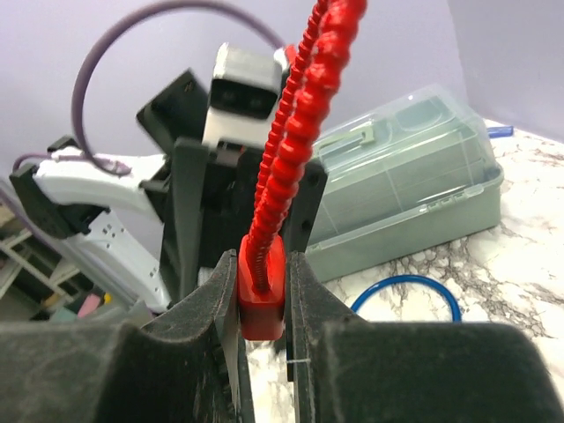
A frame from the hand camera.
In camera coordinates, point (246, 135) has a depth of 24.2 centimeters.
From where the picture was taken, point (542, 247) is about 51.8 centimeters away.
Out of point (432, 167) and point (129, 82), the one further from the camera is point (129, 82).
